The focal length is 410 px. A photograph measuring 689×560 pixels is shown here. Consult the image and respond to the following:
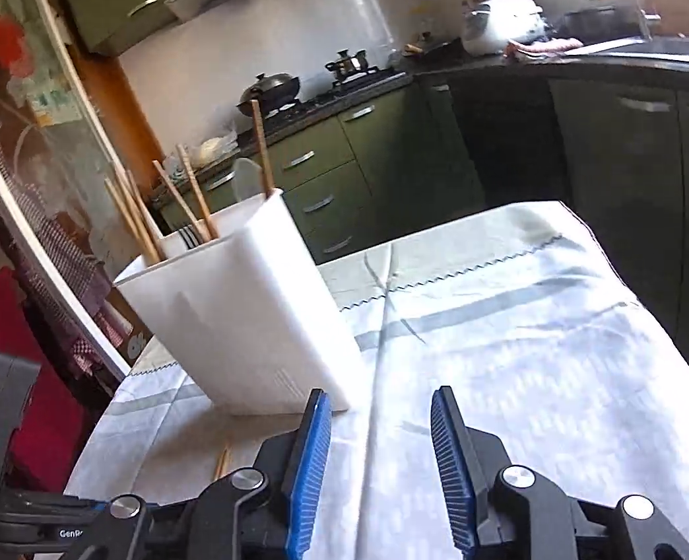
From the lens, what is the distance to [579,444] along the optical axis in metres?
0.188

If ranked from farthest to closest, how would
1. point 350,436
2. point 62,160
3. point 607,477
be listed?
point 62,160 > point 350,436 > point 607,477

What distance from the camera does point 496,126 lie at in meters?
1.214

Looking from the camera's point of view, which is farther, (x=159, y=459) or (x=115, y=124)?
(x=115, y=124)

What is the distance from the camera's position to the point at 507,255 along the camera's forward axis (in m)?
0.367

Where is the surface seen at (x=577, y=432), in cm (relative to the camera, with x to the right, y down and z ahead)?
(13.3, 8.7, 19.4)

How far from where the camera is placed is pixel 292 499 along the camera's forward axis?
0.241ft

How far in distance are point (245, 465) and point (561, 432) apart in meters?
0.230

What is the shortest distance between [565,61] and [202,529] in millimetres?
1034

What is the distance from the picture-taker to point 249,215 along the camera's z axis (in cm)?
27.6

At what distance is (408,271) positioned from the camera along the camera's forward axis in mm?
420

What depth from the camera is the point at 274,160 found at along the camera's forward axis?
66.19 inches

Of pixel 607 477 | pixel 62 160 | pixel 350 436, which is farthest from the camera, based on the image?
pixel 62 160

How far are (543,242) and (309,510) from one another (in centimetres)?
35.4

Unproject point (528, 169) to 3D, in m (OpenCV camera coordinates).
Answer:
(0.579, -0.360, 1.168)

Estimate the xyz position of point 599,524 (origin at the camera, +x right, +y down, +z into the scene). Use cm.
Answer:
(5.2, 5.0, 6.0)

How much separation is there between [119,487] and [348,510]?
260 mm

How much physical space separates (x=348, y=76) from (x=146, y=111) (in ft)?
3.666

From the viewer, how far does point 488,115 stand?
122.4 cm

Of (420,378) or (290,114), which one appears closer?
(420,378)

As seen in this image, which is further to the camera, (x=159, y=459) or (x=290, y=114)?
(x=290, y=114)

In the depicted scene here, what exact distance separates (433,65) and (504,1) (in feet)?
1.492

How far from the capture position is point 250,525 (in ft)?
0.222
